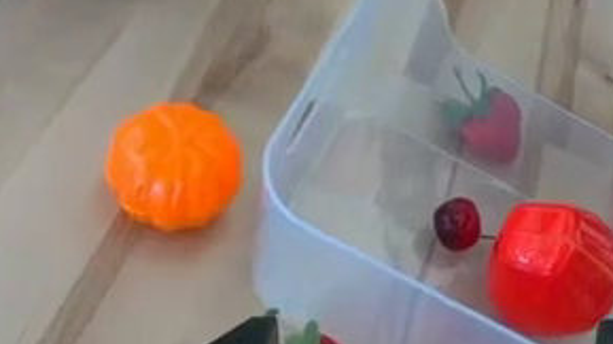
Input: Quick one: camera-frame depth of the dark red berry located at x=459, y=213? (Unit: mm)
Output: 313 mm
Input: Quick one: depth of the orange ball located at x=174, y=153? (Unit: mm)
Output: 263 mm
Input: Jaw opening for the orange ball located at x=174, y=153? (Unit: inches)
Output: 2.0 in
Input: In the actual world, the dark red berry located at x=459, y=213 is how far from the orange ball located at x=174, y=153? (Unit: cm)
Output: 12.7 cm
